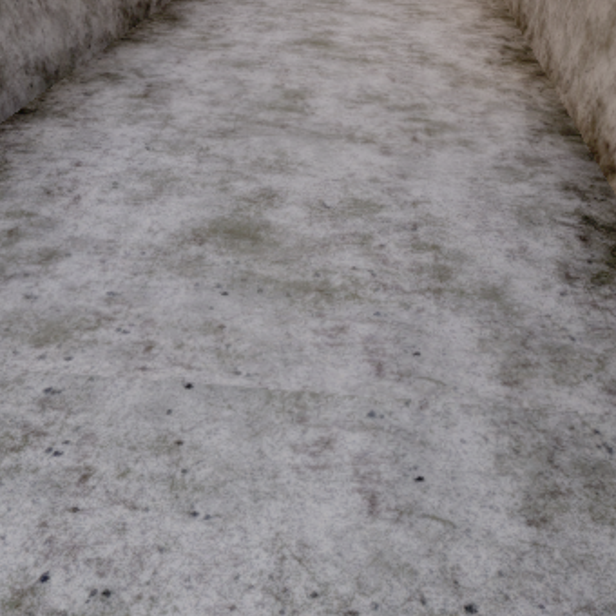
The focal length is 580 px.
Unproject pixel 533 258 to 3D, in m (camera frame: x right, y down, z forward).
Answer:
(1.02, -0.22, 2.49)

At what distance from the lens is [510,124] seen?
3.70 meters

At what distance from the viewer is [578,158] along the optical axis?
3.31 m

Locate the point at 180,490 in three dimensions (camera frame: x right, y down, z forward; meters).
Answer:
(-0.34, 0.50, 1.63)

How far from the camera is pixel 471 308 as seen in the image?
7.29ft

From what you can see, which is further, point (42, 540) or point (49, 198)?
point (49, 198)

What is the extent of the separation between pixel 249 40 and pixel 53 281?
3380 mm

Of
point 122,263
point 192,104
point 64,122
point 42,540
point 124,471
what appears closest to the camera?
point 42,540

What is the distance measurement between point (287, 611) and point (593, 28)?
12.4 feet

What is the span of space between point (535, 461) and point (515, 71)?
3871 millimetres

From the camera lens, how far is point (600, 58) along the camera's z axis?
3.35 m

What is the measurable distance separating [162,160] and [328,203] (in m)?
0.97

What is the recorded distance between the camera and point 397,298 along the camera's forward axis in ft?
7.47

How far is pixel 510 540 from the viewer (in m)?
1.47

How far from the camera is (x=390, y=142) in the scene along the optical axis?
135 inches

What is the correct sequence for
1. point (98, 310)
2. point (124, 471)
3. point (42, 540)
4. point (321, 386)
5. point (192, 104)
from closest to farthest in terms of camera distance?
point (42, 540)
point (124, 471)
point (321, 386)
point (98, 310)
point (192, 104)

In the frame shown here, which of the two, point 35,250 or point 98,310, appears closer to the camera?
point 98,310

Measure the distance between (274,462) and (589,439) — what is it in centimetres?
98

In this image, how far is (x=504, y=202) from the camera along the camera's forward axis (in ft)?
9.48

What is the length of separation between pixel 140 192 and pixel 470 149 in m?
1.86

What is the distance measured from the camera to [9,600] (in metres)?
1.42

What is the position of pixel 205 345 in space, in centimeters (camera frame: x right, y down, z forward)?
(-34, 13, 208)

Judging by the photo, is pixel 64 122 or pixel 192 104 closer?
pixel 64 122
